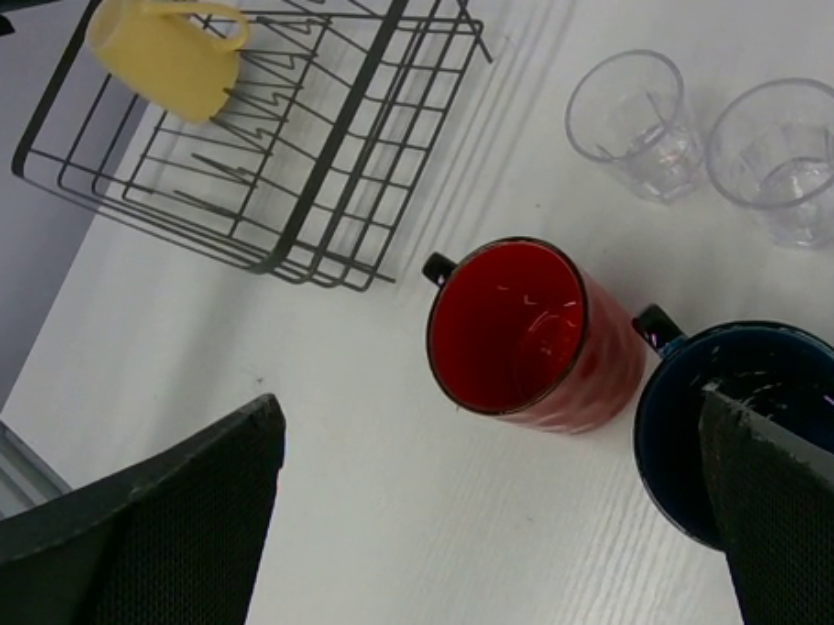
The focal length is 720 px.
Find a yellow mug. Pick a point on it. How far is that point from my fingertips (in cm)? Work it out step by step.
Where the fingertips would meet: at (490, 413), depth ≈ 14.9 cm
Yellow mug: at (178, 65), depth ≈ 60.3 cm
Forward = object depth − fingertip depth = 60.3 − 14.9 = 45.4 cm
Right of the fingertips ≈ -27.0 cm
Down from the fingertips ≈ -23.1 cm
Straight-line distance = √(forward² + right² + down²) = √(45.4² + (-27.0)² + (-23.1)²) = 57.7 cm
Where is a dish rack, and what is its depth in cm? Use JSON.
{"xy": [178, 175], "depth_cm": 68.1}
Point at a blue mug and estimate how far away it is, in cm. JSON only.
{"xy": [772, 367], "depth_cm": 29.7}
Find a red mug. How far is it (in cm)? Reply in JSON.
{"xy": [532, 347], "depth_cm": 41.3}
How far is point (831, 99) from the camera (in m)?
0.306
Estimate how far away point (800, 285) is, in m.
0.357
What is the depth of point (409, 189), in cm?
51.1
